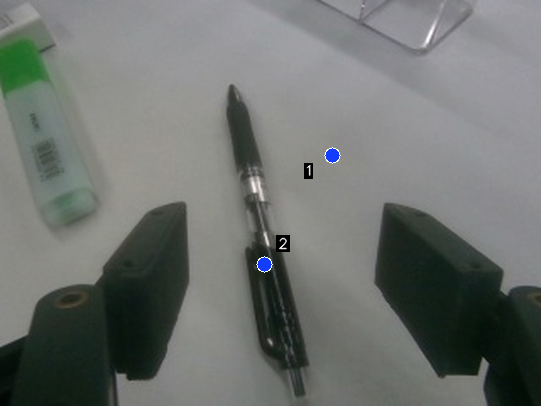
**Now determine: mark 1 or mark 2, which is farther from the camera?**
mark 1

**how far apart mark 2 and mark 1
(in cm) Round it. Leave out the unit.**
7

